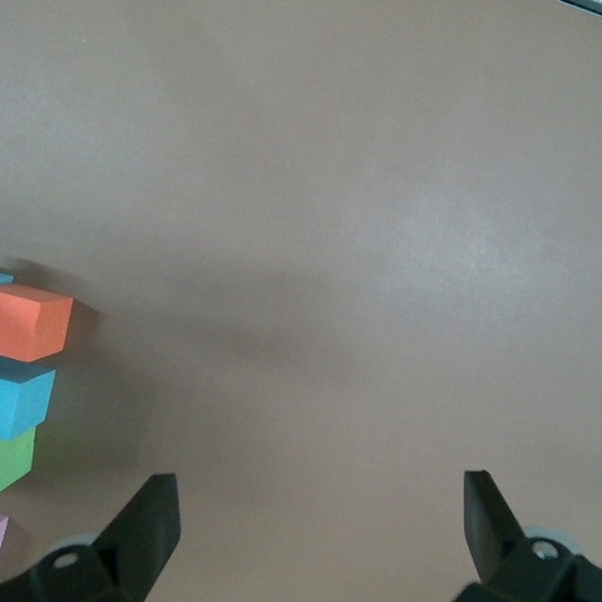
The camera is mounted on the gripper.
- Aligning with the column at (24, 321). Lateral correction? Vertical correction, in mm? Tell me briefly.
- 297 mm left and 8 mm up.
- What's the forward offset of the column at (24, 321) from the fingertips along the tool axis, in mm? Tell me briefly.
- 294 mm forward.
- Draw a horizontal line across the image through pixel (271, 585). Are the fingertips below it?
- No.
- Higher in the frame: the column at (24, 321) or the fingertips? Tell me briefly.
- The column at (24, 321) is higher in the frame.
